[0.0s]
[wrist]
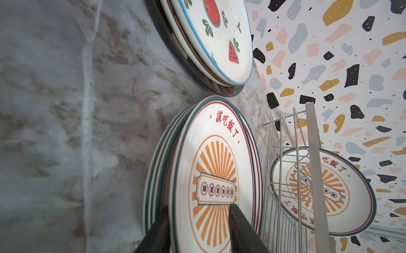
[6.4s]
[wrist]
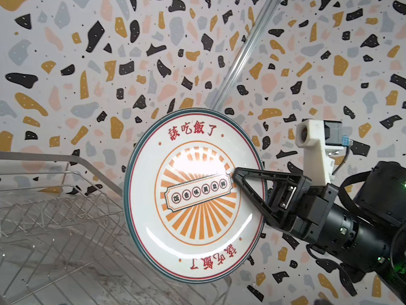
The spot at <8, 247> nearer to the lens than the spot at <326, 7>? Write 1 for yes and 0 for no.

1

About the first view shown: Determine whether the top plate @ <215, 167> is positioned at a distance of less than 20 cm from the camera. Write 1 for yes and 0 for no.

1

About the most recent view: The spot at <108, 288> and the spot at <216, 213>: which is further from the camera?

The spot at <108, 288>

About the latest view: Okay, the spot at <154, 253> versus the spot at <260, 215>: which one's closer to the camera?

The spot at <154, 253>

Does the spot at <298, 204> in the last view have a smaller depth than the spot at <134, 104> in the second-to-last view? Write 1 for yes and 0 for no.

0

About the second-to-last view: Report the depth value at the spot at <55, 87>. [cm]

9.0 cm

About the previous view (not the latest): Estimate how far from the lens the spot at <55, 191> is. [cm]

8.5 cm

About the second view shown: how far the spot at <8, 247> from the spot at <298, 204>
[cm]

43.2 cm

